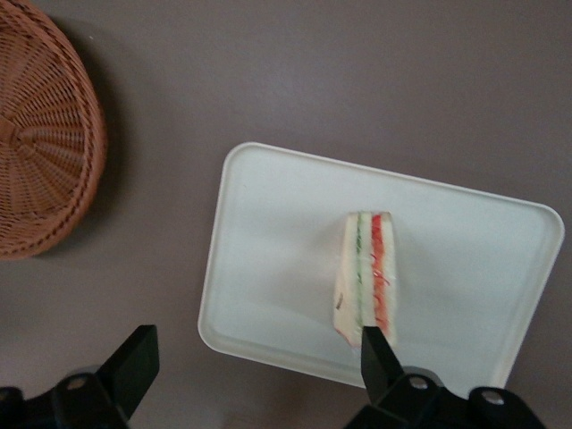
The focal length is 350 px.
The scene depth at the small white-bread wedge sandwich @ x=366, y=280 is 37.9cm.
Between the surface at x=130, y=147 and the surface at x=475, y=26, the more distant from the lens is the surface at x=130, y=147.
Of the surface at x=43, y=314 and the surface at x=76, y=141, the one with the larger depth is the surface at x=43, y=314.
The actual distance between the surface at x=218, y=67 and the small white-bread wedge sandwich @ x=366, y=280 is close to 28.7cm.
The distance between the lens and the surface at x=63, y=122 is 40.2cm.
From the viewpoint of this photo, the surface at x=218, y=67 is 38.5cm away.
